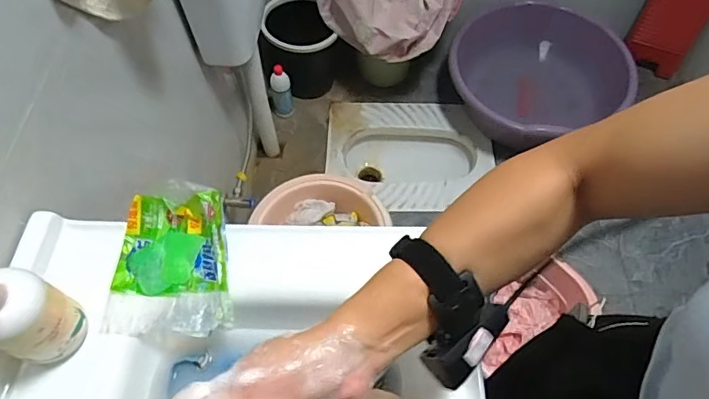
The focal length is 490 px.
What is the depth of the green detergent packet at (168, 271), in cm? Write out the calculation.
Edges: (169, 183), (169, 341)
Real span ≈ 16.3 cm
Apparent span = 341 − 183 = 158 px
Distance from the camera = focal length × real span / apparent span = 490 × 16.3 / 158 = 50.6 cm
